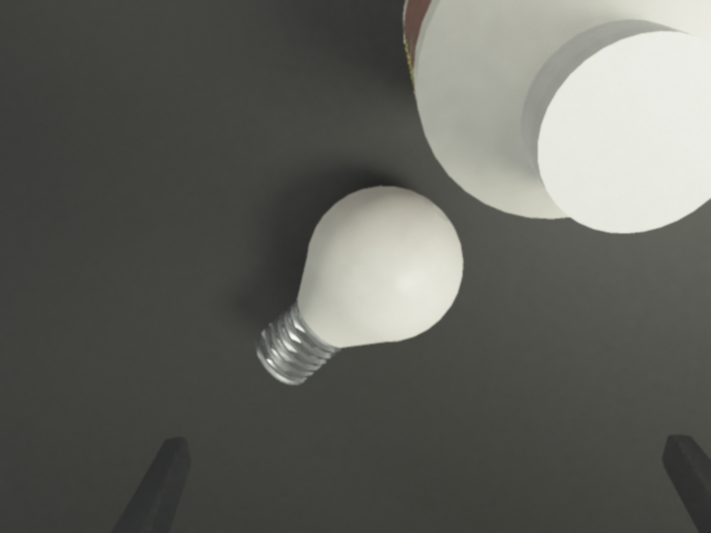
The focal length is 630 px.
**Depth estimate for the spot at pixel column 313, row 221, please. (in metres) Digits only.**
0.248

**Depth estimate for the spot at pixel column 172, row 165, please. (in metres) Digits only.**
0.239

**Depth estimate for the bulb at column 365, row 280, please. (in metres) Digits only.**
0.199

